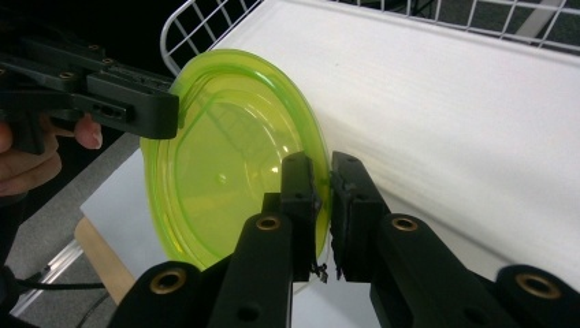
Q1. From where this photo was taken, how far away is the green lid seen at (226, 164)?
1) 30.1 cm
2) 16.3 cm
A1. 2

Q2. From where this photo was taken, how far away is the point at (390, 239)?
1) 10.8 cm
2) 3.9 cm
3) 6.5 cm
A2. 3

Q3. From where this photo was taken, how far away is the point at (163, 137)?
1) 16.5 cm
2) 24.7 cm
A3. 1

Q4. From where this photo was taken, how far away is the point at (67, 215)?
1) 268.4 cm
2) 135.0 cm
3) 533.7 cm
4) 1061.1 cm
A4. 2

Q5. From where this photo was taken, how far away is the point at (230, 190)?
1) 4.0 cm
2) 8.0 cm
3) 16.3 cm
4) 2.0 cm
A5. 3

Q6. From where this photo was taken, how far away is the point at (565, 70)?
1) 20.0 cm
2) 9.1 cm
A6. 1

